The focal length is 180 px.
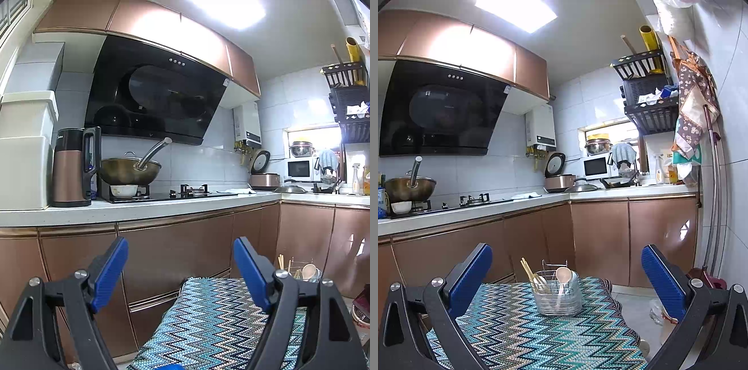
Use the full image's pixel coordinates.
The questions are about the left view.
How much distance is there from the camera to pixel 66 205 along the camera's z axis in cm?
45.1

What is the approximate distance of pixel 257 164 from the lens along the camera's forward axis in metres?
1.75

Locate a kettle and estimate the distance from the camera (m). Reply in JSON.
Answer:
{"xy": [73, 168], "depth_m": 0.476}

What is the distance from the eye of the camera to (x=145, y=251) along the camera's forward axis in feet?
1.87

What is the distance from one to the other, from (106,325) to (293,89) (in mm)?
2478

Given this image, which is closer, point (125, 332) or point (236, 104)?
point (125, 332)

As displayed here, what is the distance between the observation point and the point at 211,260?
76.4 cm

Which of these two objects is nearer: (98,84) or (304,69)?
(98,84)

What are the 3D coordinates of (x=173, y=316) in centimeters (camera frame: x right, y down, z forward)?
(-3.5, 41.3, 43.4)

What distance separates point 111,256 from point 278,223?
135.4 cm

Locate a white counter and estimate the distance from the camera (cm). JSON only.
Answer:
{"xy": [98, 210], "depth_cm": 47.4}

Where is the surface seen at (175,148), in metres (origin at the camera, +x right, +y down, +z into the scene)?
(-0.070, -0.282, 1.317)

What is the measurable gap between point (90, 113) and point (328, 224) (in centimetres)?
164.5

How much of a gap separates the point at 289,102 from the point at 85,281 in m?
2.19

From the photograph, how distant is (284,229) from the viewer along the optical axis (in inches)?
45.75

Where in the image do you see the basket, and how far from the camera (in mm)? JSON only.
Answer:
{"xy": [302, 274], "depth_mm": 419}

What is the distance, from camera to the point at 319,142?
139.5cm

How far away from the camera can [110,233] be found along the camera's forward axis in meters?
0.50

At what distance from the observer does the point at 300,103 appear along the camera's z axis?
1462 millimetres

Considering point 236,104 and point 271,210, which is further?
point 236,104
